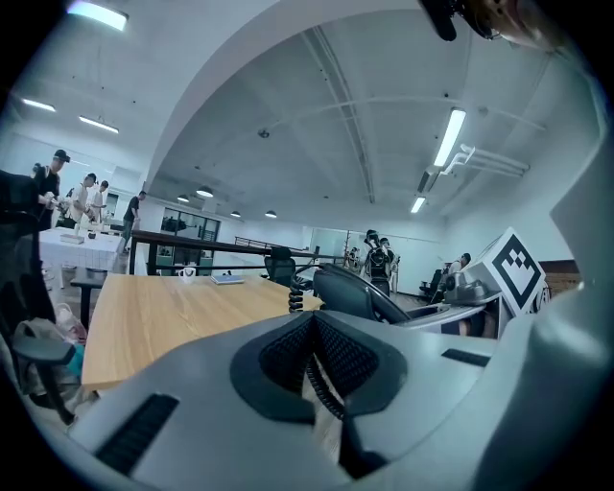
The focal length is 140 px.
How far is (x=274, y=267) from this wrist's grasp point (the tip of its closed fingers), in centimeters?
165.3

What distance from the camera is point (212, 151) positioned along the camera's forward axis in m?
3.253

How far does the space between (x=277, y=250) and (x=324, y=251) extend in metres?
4.210

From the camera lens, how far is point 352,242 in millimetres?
5512

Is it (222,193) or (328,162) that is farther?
(222,193)

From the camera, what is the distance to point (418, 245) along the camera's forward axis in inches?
185.07

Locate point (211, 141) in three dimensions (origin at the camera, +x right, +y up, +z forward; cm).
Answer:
(-249.6, 264.7, 287.7)

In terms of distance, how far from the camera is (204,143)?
2.908m

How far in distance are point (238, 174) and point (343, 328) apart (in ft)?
18.535

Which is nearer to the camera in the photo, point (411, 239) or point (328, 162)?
point (328, 162)

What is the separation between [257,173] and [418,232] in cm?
622.3

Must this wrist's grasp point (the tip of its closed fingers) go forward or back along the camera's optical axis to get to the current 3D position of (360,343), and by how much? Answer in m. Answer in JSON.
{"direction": "back", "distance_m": 0.049}

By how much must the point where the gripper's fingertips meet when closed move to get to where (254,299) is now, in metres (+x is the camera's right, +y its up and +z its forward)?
(-0.333, -0.288, 0.710)

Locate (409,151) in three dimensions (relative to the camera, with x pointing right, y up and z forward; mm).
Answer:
(2146, 1955, 2416)

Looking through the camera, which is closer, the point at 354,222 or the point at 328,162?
the point at 328,162

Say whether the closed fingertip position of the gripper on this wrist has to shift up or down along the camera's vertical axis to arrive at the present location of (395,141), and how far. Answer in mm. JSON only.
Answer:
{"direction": "up", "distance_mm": 2093}

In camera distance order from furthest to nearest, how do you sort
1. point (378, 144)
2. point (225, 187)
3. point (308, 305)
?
point (225, 187) → point (378, 144) → point (308, 305)

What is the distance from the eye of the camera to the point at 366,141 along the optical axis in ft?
8.030

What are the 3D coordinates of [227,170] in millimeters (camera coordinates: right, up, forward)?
(-2742, 2512, 4278)

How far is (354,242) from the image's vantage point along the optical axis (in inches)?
215.75

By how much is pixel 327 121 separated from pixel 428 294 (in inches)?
236.22

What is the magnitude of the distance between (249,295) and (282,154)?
3.793 m

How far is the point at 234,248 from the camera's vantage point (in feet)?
4.391

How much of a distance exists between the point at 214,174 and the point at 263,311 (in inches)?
224.79

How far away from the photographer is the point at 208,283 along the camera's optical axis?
859 mm

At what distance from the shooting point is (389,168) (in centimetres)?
320.8

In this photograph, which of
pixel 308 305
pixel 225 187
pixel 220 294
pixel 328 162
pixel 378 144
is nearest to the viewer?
pixel 220 294
